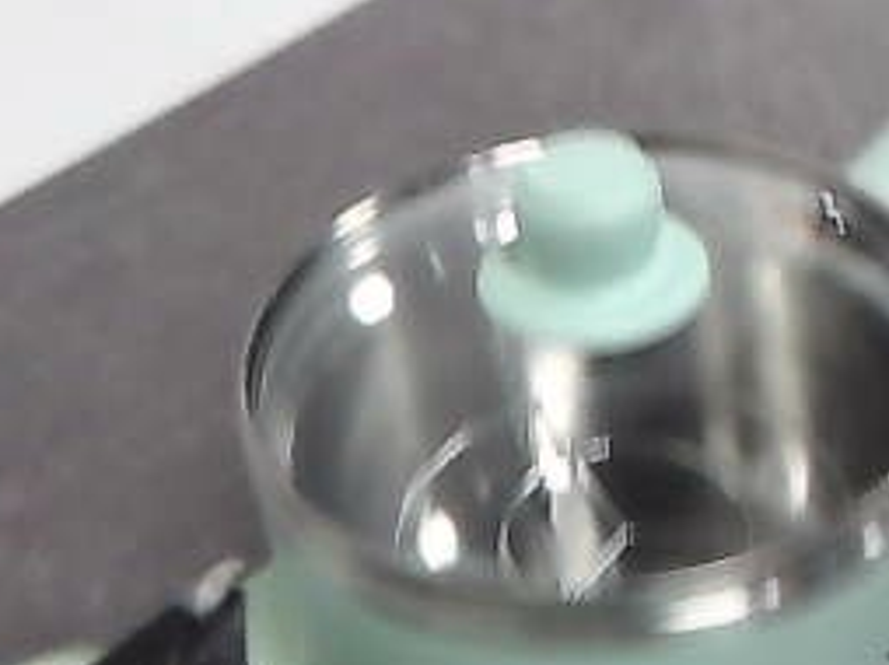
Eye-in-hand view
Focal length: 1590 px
(1) Would you mind estimating how wide the lid knob is? Give it in cm.
Solution: around 4.3 centimetres
(2) Which one is more in the foreground, the pot or the lid knob?
Solution: the lid knob
